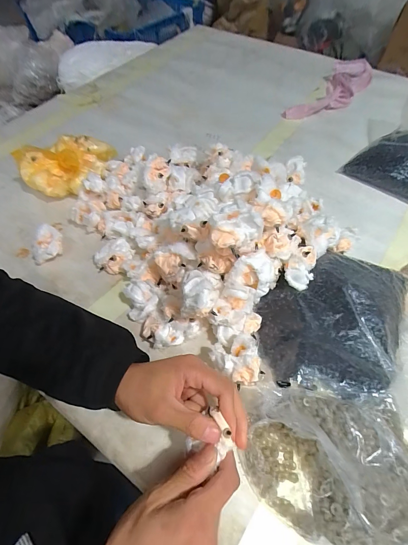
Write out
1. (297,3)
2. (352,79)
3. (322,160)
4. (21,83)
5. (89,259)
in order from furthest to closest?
(297,3), (21,83), (352,79), (322,160), (89,259)

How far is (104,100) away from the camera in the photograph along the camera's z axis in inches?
27.56

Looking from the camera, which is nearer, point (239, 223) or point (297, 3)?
point (239, 223)

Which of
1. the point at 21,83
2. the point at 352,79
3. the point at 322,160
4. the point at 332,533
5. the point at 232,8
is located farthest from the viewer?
the point at 232,8

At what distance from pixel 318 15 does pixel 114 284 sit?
2.346 metres

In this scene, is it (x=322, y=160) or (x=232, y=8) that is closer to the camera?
(x=322, y=160)

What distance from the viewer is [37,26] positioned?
1495mm

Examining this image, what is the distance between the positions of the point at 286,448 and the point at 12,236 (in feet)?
1.654

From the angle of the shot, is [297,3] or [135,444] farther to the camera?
[297,3]

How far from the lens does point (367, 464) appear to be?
0.975 feet

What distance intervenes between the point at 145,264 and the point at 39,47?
89.3 centimetres

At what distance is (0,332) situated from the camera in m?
0.314

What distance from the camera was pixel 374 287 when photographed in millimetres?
390

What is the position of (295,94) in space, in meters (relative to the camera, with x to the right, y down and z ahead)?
(0.238, -0.462, 0.751)

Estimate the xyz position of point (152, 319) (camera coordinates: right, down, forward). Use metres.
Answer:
(-0.068, 0.062, 0.381)

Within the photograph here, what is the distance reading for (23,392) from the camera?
0.903 m

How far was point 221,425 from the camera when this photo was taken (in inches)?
10.58

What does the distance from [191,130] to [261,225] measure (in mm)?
450

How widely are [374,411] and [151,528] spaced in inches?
10.09

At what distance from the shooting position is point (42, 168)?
49.3 cm

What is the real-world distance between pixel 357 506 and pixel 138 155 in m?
0.588

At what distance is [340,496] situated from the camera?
286 mm

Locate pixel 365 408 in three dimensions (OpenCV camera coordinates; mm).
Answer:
(181, 153, 324)
